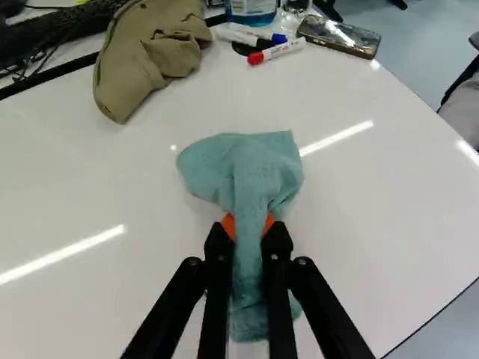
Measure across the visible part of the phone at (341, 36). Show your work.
Real size: about 16.0 cm
Edges: (300, 24), (378, 47)
Apparent size = sqrt((378 - 300)^2 + (47 - 24)^2) = 81 px
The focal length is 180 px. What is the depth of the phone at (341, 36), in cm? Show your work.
Depth = focal length * real size / apparent size = 180 * 16.0 / 81 = 35.6 cm
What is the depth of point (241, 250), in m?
0.120
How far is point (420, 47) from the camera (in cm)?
159.9
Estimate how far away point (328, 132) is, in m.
0.276
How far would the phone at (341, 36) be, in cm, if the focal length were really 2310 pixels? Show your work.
Depth = focal length * real size / apparent size = 2310 * 16.0 / 81 = 456.3 cm
